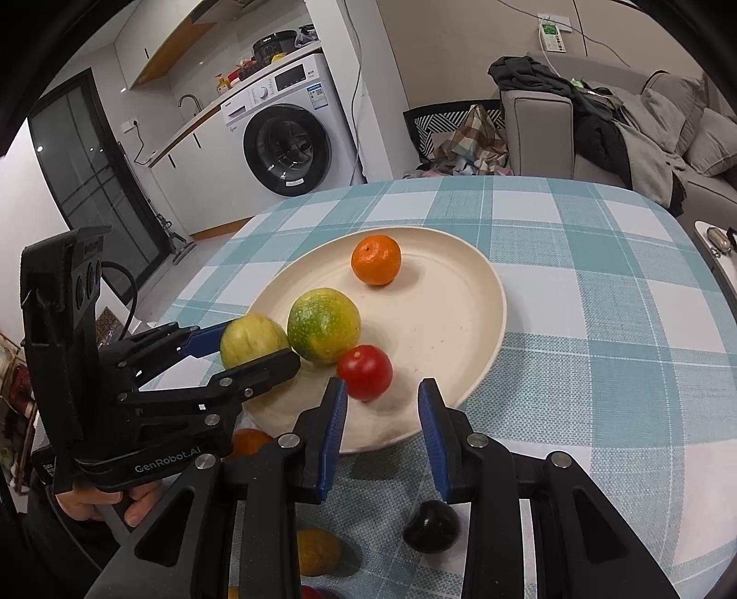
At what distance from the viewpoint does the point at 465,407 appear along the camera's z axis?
0.15 metres

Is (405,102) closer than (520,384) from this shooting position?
No

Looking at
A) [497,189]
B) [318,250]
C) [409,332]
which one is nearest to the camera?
[409,332]

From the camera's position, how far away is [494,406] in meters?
0.14

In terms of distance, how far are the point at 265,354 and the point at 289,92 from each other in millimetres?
1204

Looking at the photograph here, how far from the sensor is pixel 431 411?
0.313 ft

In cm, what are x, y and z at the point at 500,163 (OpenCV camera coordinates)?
(55.7, -73.1, 110.5)

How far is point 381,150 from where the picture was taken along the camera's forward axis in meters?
1.03

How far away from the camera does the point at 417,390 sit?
0.531ft

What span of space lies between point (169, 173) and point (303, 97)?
1.40 m

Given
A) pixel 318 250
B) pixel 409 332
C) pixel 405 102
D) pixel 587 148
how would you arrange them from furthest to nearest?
pixel 405 102
pixel 587 148
pixel 318 250
pixel 409 332

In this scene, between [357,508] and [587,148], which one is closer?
[357,508]

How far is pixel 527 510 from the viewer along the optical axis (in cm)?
10.1

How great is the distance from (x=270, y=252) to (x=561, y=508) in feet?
1.25

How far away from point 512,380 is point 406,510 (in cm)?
9.4

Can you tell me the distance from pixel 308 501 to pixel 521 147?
920mm

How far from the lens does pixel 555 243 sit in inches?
8.64

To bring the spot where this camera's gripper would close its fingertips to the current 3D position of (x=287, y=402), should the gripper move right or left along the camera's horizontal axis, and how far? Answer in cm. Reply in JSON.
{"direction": "left", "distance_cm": 6.4}

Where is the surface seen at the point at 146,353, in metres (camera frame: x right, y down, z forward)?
(-0.152, 0.022, 0.134)

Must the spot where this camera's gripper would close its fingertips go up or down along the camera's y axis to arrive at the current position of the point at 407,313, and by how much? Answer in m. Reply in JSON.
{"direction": "up", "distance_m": 0.041}

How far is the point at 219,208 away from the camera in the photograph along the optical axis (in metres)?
1.60

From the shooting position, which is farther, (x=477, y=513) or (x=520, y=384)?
(x=520, y=384)

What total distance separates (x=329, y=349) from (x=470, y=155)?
53.80 inches

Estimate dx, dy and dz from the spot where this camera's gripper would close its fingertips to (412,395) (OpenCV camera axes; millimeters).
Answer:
(17, 8, 31)

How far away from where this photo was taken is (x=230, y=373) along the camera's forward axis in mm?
127

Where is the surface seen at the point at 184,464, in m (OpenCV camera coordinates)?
(-0.084, 0.061, 0.086)

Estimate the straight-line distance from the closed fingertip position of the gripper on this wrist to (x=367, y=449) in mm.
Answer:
26
